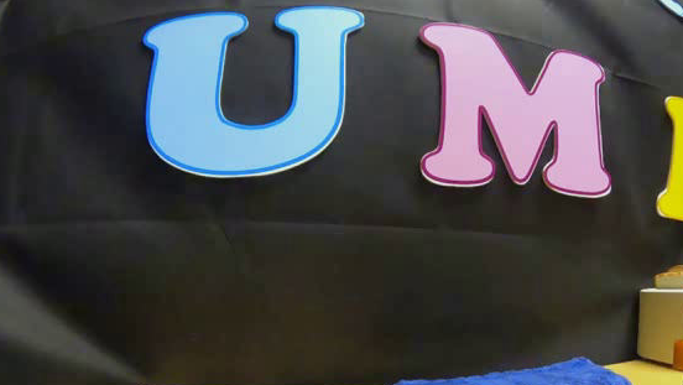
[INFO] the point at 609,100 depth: 64.1 centimetres
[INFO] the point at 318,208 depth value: 57.7 centimetres
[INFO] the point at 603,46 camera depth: 65.2 centimetres
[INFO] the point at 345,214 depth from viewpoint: 58.1 centimetres
